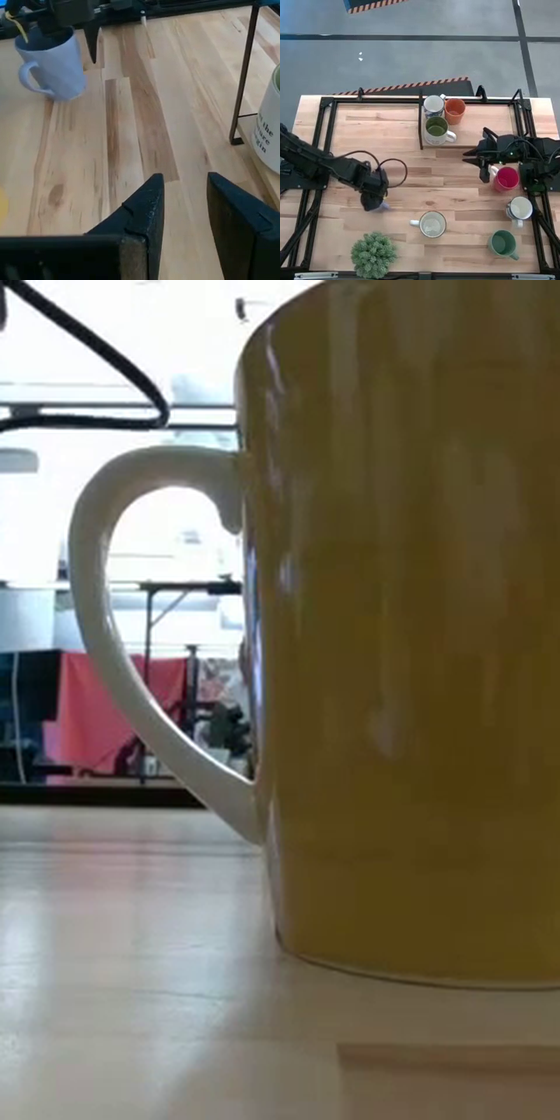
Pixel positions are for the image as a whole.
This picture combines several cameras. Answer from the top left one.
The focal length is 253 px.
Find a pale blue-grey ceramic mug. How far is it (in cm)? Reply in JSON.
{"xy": [53, 60], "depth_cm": 36.1}
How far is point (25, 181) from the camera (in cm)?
32.4
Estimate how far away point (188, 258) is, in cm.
25.3
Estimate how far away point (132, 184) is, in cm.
31.2
